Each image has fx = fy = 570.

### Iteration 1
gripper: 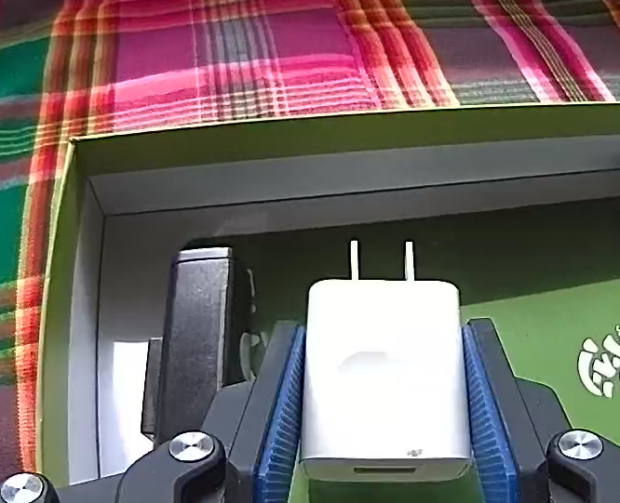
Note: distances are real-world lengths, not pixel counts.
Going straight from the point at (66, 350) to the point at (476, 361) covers 91 mm.
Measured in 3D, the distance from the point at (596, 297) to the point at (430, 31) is 136 mm.
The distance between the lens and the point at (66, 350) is 126 mm.
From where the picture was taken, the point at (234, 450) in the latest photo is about 83 mm away.
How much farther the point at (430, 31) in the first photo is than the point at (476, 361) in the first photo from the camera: 127 mm.

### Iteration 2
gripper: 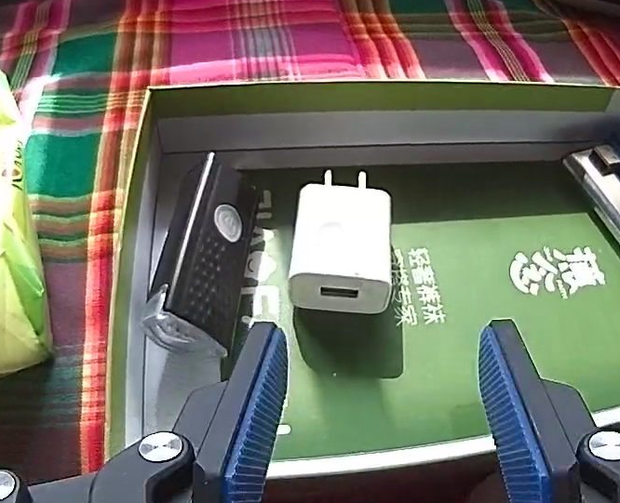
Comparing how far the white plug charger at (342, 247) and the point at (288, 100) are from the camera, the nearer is the white plug charger at (342, 247).
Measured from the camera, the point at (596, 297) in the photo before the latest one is 161 mm away.
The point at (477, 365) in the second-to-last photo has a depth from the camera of 103 mm.
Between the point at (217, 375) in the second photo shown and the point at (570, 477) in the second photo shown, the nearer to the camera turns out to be the point at (570, 477) in the second photo shown.
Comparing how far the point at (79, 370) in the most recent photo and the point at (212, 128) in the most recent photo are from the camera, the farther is the point at (212, 128) in the most recent photo.
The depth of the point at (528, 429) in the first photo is 82 mm.
